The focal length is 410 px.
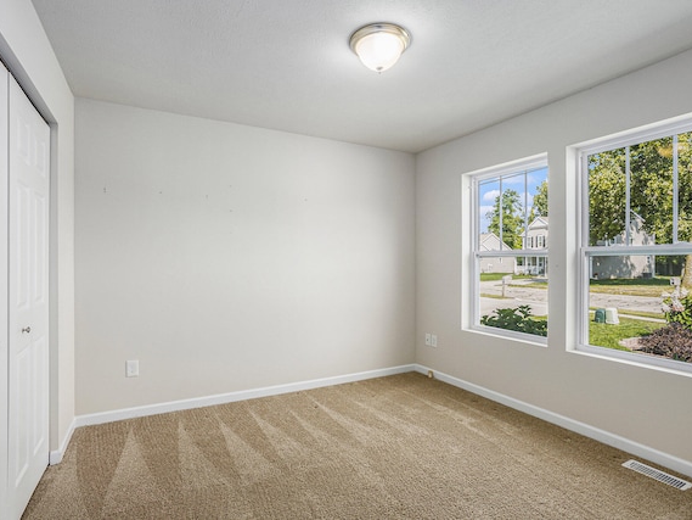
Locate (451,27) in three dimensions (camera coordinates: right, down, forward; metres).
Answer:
(0.58, -1.27, 2.24)

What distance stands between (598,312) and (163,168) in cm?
367

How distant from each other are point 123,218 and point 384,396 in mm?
2770

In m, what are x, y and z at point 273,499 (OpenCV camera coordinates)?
(-0.40, 1.30, 2.22)

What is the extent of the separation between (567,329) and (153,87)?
11.8 ft

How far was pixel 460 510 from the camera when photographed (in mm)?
2132

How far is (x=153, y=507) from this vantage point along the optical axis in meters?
2.15

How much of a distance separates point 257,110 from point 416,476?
299cm

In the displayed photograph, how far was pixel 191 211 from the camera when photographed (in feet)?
11.7

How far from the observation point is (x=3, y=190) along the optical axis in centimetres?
184

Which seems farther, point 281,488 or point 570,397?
point 570,397

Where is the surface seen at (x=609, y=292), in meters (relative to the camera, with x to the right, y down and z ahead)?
(1.95, 0.24, 3.03)

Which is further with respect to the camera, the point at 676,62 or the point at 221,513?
the point at 676,62

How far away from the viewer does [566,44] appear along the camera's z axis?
7.87 ft

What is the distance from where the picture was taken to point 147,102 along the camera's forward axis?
329 centimetres

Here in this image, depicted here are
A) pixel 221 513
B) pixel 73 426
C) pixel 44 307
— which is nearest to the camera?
pixel 221 513

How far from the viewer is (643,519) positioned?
6.71 feet

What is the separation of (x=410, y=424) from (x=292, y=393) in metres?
1.25

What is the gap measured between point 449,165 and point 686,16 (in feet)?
7.56

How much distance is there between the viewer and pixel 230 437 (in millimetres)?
2966

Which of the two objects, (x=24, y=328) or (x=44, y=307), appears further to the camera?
(x=44, y=307)

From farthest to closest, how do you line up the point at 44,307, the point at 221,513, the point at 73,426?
the point at 73,426, the point at 44,307, the point at 221,513

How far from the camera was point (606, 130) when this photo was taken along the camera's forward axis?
288 centimetres
